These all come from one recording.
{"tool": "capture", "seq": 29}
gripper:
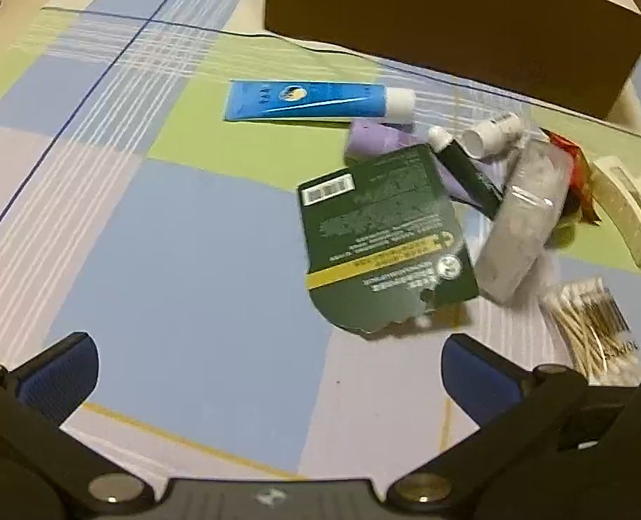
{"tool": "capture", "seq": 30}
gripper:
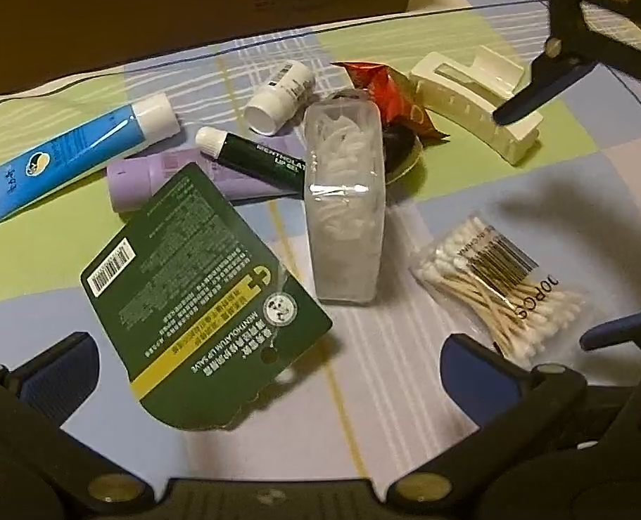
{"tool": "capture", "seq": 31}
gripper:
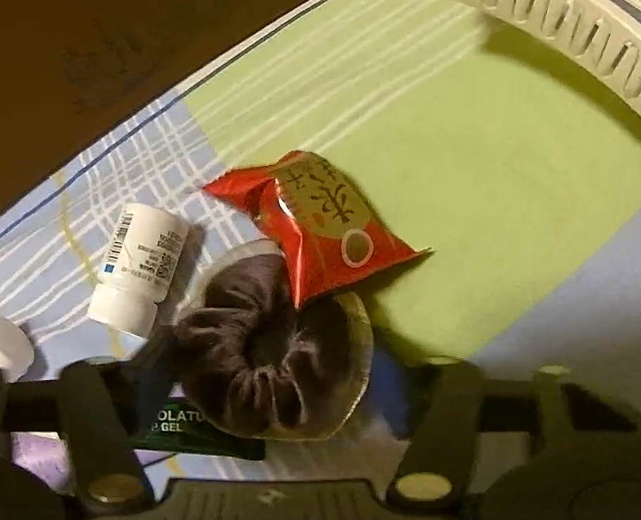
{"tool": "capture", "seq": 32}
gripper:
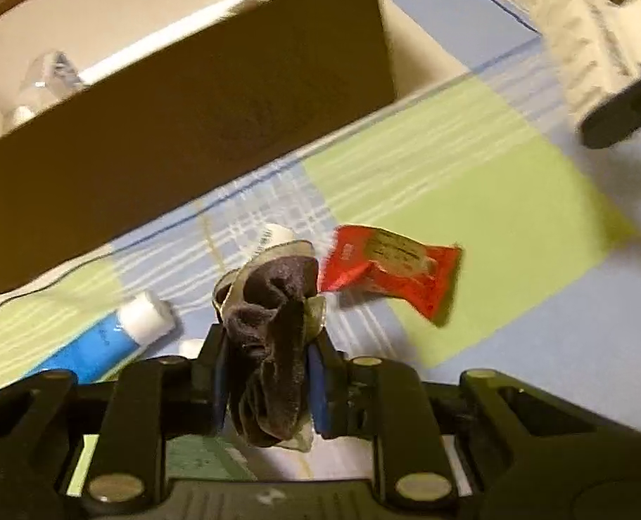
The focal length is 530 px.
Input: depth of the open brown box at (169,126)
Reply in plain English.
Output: 11.7 in from the camera.
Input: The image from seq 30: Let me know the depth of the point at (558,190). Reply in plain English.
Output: It's 11.5 in away.
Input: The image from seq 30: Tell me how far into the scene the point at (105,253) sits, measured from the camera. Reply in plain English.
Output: I'd say 9.9 in.
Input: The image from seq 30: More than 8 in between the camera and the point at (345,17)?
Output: Yes.
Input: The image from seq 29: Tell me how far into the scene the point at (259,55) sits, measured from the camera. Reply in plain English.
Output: Depth: 16.3 in.
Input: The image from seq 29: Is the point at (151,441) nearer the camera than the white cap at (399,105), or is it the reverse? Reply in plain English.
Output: the point at (151,441)
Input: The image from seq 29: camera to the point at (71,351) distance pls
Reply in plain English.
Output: Close to 4.5 in.
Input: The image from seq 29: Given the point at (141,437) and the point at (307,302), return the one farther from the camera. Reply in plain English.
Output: The point at (307,302), I'd say.
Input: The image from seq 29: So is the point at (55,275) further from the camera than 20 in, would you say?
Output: No.
